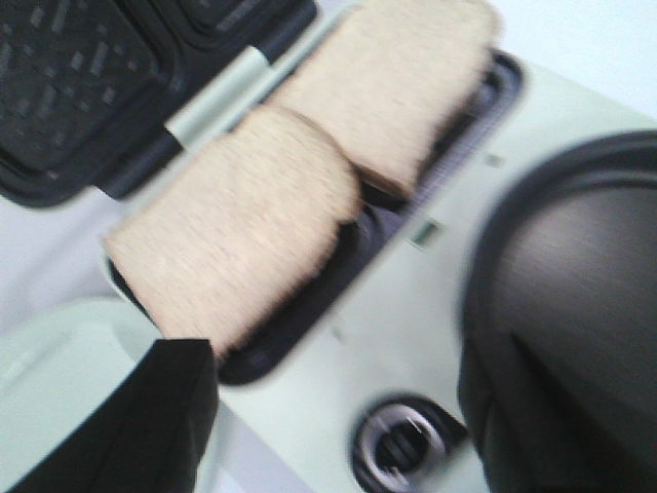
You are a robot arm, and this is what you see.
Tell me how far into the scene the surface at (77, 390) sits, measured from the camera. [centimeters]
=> 32.5 cm.
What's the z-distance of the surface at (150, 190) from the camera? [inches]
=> Somewhere near 12.3 in.
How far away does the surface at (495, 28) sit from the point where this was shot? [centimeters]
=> Roughly 29.3 cm from the viewpoint.
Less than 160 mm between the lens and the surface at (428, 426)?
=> Nope.
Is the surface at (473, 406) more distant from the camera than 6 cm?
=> Yep.
